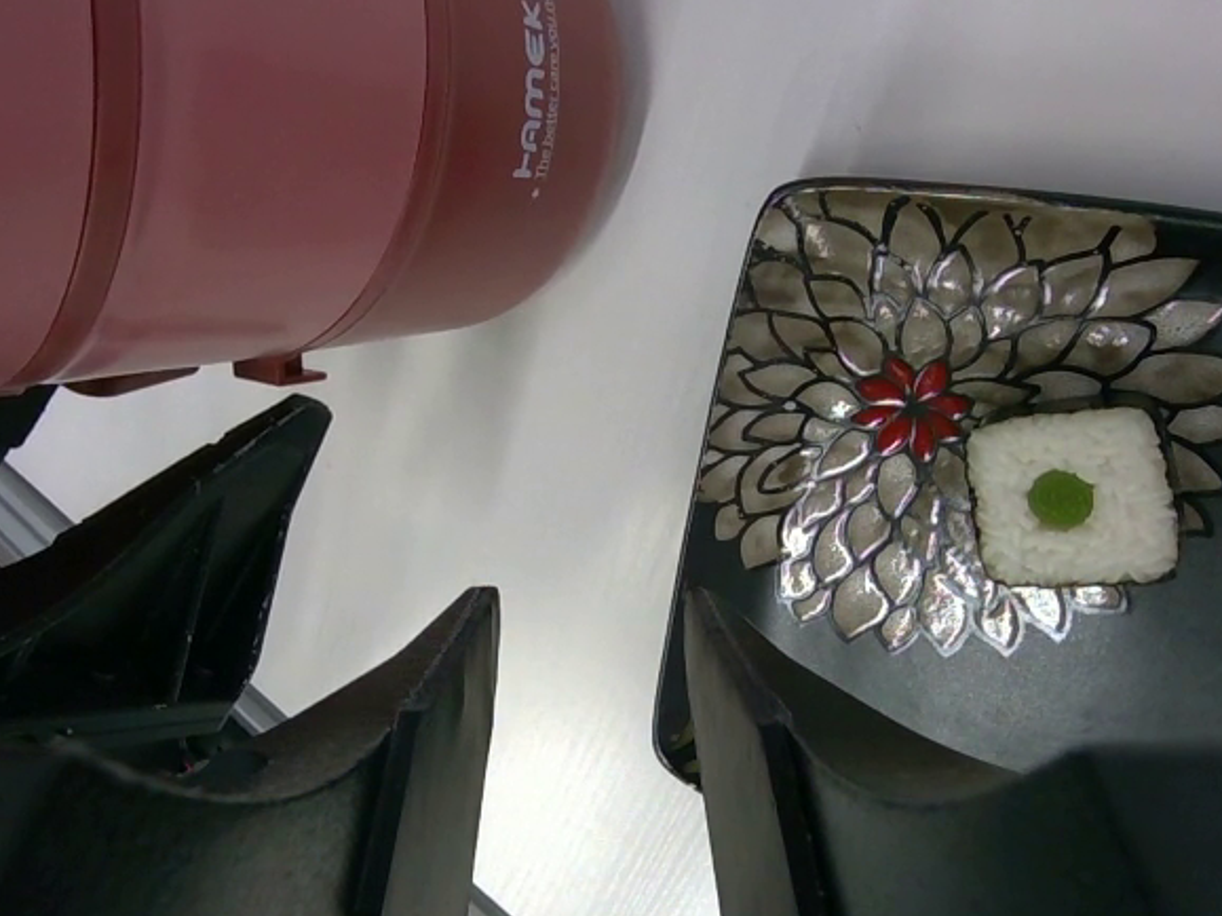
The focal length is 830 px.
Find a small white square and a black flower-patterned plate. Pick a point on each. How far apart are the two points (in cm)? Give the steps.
Small white square: pixel (1109, 448), depth ~ 17.9 cm
Black flower-patterned plate: pixel (908, 311), depth ~ 21.2 cm
Gap in the image plane ~ 4.9 cm
Depth gap = 21.2 - 17.9 = 3.3 cm
Total distance = sqrt(gap in the image plane**2 + depth gap**2) = sqrt(4.9**2 + 3.3**2) = 5.9 cm
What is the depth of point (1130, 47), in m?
0.18
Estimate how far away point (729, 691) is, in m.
0.10
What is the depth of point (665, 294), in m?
0.26
